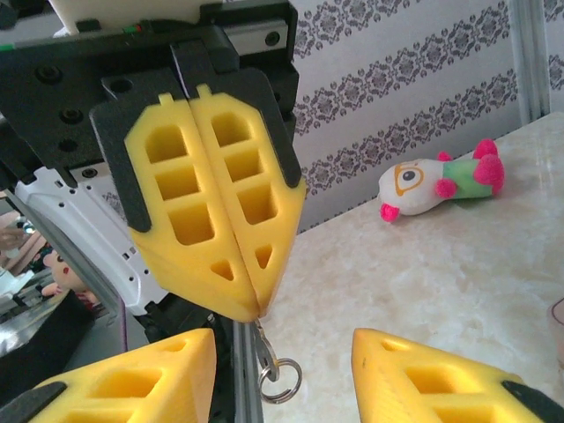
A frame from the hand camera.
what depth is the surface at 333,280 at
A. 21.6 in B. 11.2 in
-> A. 21.6 in
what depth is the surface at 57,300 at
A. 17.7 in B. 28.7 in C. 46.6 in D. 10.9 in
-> B. 28.7 in
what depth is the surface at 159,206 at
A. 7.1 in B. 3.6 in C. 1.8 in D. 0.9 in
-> B. 3.6 in
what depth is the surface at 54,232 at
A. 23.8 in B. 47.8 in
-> A. 23.8 in
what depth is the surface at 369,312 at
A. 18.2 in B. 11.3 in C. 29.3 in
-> A. 18.2 in
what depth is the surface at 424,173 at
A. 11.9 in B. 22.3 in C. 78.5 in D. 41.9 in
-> B. 22.3 in
